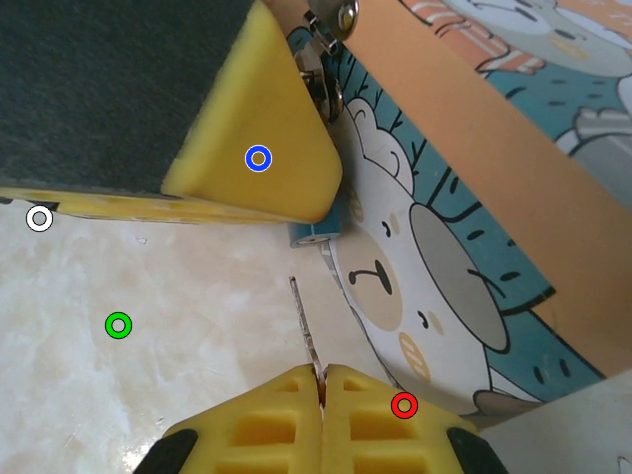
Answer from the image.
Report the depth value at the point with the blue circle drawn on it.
6.7 cm.

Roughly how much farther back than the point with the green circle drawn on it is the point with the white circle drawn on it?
4.5 cm.

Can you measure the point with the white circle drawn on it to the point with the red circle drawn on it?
25.2 cm.

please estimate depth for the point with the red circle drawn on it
7.1 cm.

